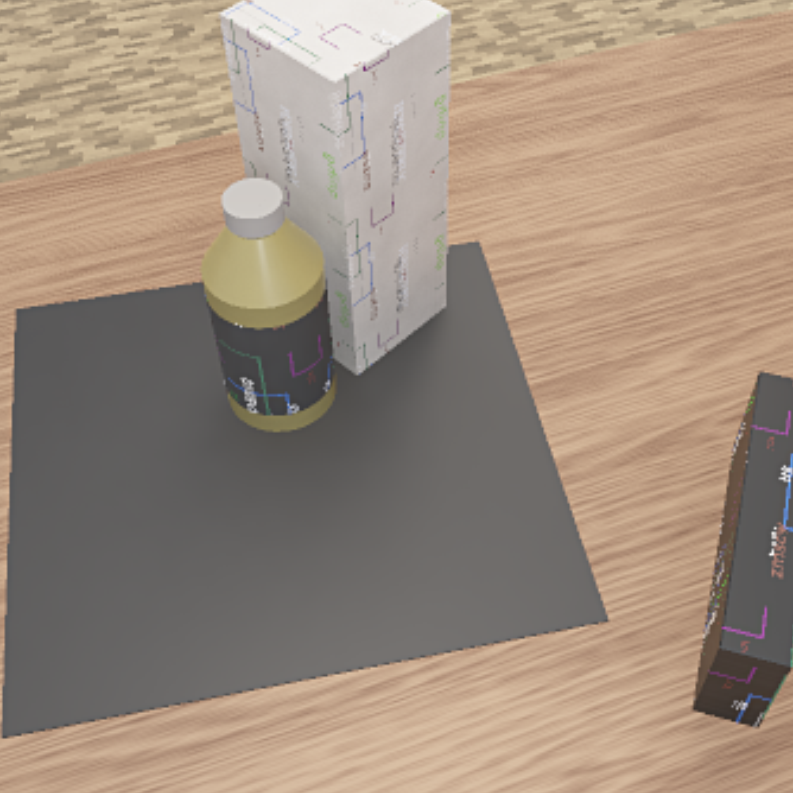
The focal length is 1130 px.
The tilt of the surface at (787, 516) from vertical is 90°.
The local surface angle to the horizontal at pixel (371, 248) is 90°.
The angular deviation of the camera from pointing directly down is 39°.
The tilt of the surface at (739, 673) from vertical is 0°.
